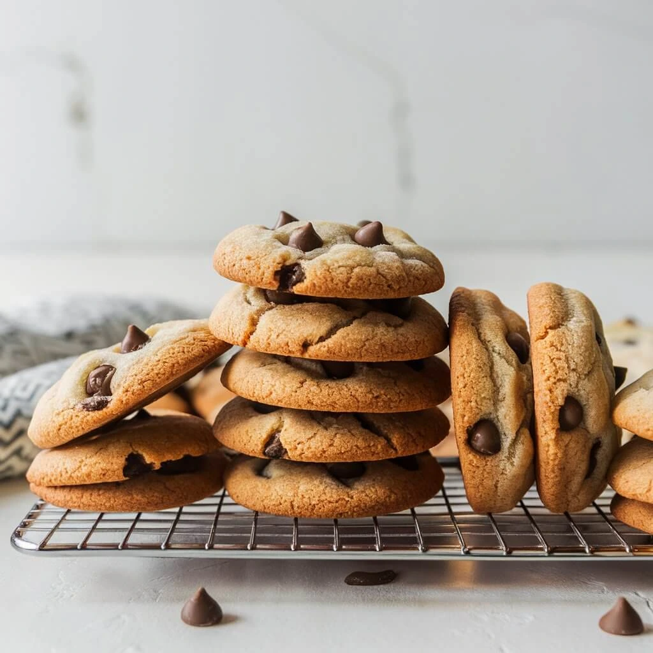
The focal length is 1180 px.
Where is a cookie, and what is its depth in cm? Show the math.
Position in the image: (328, 326)
Opposite edges: (209, 319), (446, 334)
Size in pixels = √((446 − 209)² + (334 − 319)²) = 237 px
Real size ≈ 7.7 cm
Depth = focal length × real size ÷ size in pixels = 1180 × 7.7 ÷ 237 = 38.3 cm
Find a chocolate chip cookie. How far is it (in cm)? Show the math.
Position in the image: (326, 432)
Opposite edges: (215, 430), (446, 434)
Size in pixels = √((446 − 215)² + (434 − 430)²) = 231 px
Real size ≈ 7.6 cm
Depth = focal length × real size ÷ size in pixels = 1180 × 7.6 ÷ 231 = 38.8 cm
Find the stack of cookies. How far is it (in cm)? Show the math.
Position in the image: (331, 370)
Opposite edges: (319, 223), (342, 516)
Size in pixels = √((342 − 319)² + (516 − 223)²) = 294 px
Real size ≈ 9.6 cm
Depth = focal length × real size ÷ size in pixels = 1180 × 9.6 ÷ 294 = 38.5 cm
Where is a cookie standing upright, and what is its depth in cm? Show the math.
Position in the image: (569, 397)
Opposite edges: (562, 287), (577, 509)
Size in pixels = √((577 − 562)² + (509 − 287)²) = 223 px
Real size ≈ 7.0 cm
Depth = focal length × real size ÷ size in pixels = 1180 × 7.0 ÷ 223 = 37.0 cm
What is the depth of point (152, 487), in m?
0.394
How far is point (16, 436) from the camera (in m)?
0.471
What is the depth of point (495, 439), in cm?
37.3
